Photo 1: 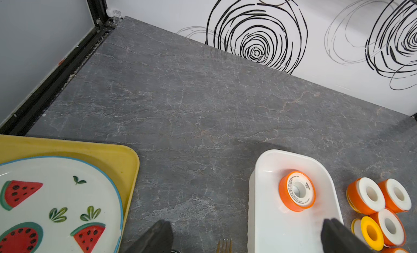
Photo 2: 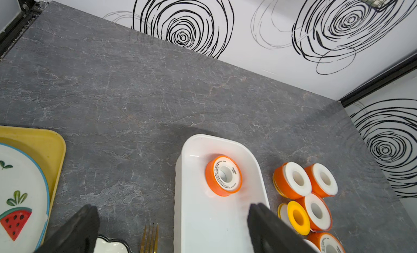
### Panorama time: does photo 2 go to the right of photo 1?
yes

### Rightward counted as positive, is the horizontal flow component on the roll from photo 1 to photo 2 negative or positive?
negative

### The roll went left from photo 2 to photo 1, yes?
no

